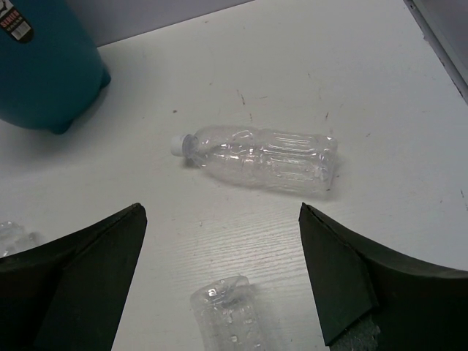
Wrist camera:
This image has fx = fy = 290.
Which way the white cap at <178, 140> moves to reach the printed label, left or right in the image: left.
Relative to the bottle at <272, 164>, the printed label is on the left in the image.
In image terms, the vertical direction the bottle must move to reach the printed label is up.
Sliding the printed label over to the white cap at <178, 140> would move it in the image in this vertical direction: down.
